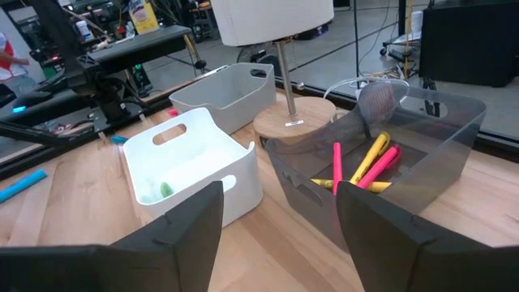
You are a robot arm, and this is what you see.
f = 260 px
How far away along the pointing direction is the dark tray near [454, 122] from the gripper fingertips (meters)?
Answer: 0.183 meters forward.
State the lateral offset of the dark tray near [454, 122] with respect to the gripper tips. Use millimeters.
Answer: Estimate: 207 millimeters right.
